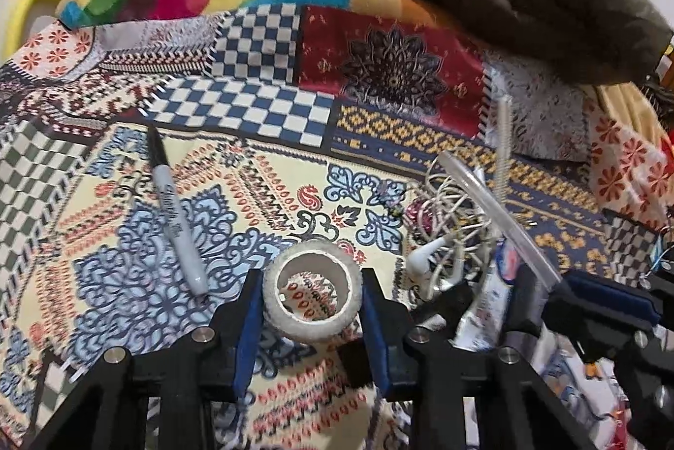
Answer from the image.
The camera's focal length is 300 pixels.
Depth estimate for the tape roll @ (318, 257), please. around 11 centimeters
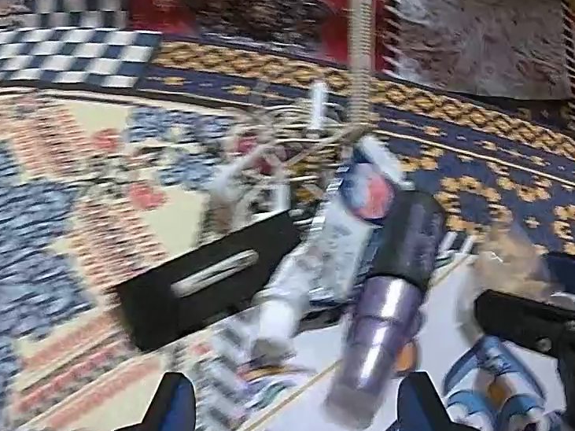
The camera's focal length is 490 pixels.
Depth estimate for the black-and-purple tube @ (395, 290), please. around 17 centimeters
